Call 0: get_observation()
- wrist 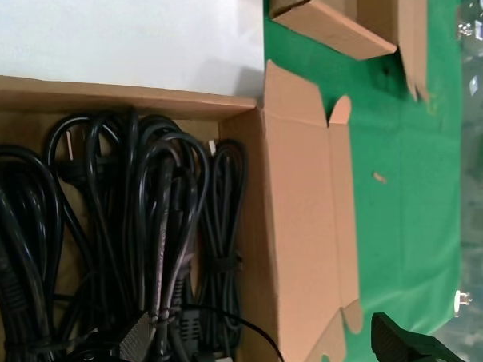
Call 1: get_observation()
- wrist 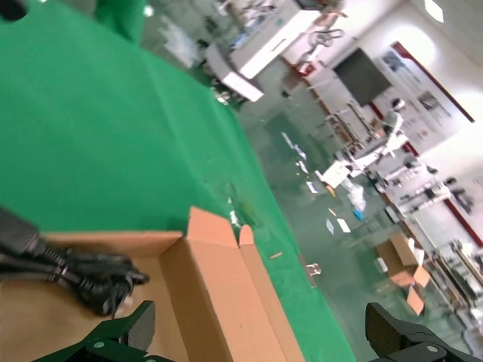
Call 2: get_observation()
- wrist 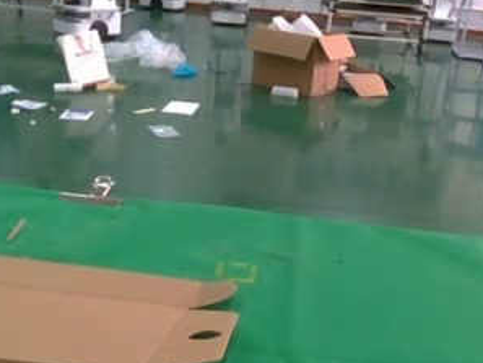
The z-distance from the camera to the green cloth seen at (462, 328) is 21.5 inches.
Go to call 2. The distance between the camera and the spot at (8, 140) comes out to 126.0 inches.
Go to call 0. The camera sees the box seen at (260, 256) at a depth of 10.1 inches.
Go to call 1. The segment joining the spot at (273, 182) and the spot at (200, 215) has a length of 98.7 inches.
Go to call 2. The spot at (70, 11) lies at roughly 209.3 inches from the camera.
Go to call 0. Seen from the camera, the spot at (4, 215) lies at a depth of 6.2 inches.
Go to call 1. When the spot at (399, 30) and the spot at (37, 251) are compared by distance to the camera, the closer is the spot at (37, 251).
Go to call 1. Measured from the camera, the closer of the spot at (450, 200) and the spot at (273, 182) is the spot at (273, 182).
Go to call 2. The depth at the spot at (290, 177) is 121.2 inches.
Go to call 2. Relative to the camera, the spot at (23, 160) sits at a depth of 118.2 inches.
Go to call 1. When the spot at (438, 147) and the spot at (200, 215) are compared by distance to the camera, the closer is the spot at (200, 215).
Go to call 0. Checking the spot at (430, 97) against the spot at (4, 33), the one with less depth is the spot at (4, 33).
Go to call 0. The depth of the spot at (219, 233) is 9.6 inches.
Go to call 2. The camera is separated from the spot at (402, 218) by 109.3 inches.
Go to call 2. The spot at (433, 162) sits 137.0 inches from the camera.
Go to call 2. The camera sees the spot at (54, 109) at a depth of 144.0 inches.
